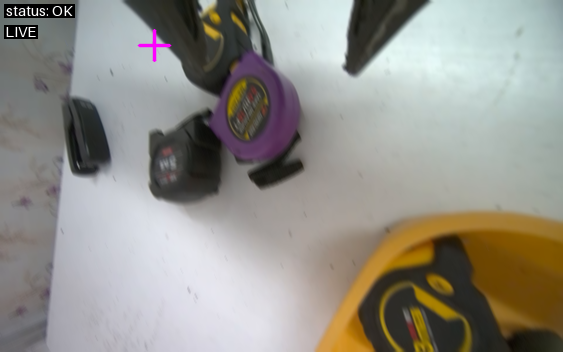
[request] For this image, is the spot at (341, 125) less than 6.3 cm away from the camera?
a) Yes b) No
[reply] b
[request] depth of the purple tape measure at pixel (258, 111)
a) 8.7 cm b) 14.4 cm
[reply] b
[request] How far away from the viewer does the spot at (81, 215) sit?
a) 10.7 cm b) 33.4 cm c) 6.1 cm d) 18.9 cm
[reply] b
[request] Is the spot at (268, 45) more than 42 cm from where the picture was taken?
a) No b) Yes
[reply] a
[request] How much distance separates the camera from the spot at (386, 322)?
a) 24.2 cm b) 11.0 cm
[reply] b
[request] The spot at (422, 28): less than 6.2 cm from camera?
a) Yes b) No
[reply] b
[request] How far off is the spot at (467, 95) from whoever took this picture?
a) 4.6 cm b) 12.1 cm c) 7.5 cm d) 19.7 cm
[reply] b
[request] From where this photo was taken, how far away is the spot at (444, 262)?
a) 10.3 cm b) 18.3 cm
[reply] a
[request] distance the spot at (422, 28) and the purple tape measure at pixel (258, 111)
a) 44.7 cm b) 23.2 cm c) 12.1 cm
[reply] c
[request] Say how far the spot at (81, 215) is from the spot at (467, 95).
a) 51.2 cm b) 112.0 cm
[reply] a
